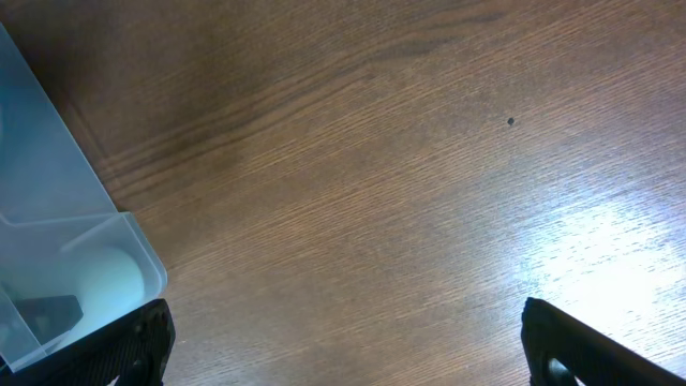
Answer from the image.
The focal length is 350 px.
How far does the arm still need to advance before the fingertips are even with the container at (81, 269)? A rough figure will do.
172 millimeters
How far is the container at (81, 269) displaced sideways from the gripper fingers? A rough figure will do.
Left: 226 millimeters
